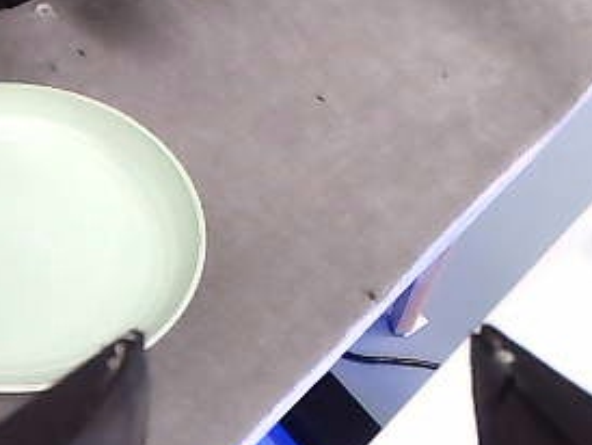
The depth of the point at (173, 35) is 67.2 centimeters.
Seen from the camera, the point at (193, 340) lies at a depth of 54.1 centimeters.
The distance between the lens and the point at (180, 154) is 61.4 centimeters.
